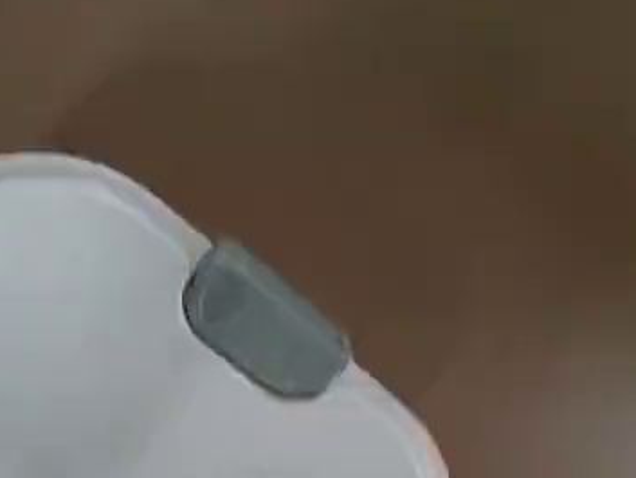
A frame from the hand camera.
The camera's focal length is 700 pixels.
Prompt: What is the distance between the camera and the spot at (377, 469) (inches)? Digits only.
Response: 10.8

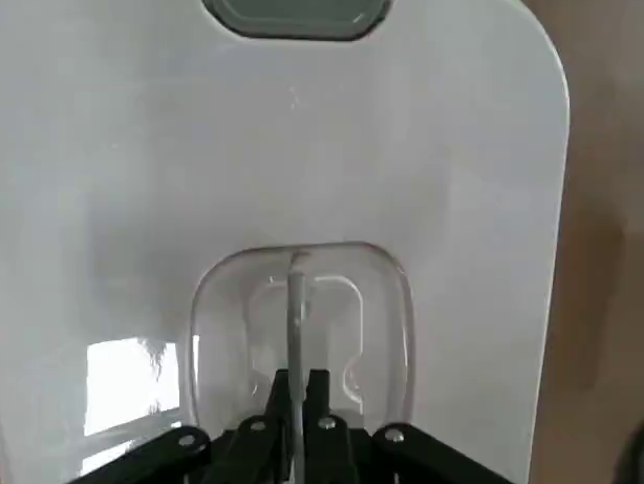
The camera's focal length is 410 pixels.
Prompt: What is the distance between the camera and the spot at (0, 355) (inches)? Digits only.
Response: 5.4

